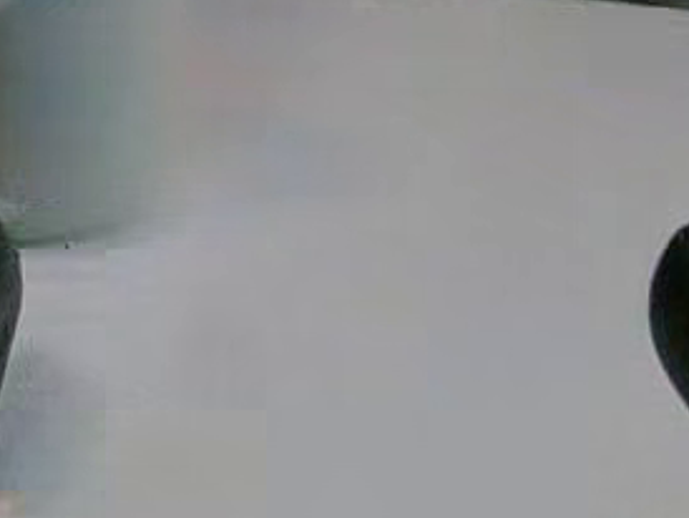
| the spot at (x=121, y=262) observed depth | 25.6 cm |
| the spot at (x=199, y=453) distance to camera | 19.4 cm |
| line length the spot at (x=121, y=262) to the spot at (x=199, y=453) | 7.8 cm |
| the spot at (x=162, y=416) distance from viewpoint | 20.3 cm |
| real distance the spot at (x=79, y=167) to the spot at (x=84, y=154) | 0.3 cm |
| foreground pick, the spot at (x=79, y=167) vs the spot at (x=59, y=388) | the spot at (x=59, y=388) |
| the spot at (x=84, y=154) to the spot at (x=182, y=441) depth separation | 5.8 cm |
